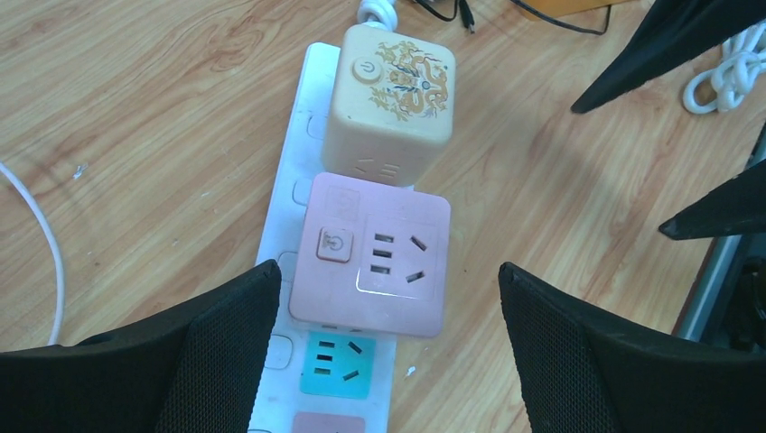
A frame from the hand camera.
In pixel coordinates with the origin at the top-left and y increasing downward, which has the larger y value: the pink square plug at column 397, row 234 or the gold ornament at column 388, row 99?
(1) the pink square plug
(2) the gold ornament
1
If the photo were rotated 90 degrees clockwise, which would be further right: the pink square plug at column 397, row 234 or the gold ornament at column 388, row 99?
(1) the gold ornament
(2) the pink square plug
1
